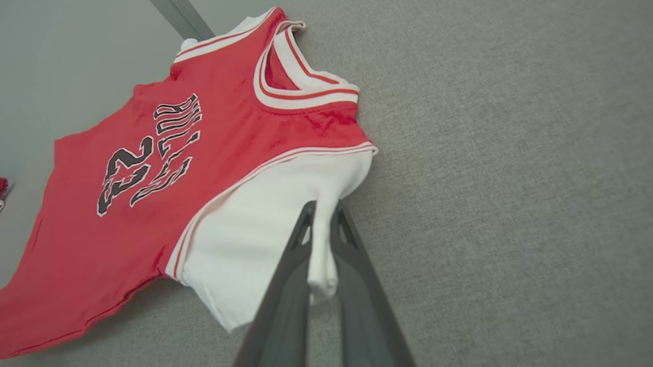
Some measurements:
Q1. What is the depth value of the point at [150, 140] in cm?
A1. 29.5 cm.

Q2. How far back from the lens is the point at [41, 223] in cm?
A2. 32.1 cm.

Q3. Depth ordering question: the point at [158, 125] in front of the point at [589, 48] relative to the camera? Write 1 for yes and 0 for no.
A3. 0

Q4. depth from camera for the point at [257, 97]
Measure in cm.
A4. 24.7 cm.

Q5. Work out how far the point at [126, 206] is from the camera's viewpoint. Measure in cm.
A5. 25.3 cm.

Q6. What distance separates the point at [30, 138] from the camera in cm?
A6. 80.2 cm.

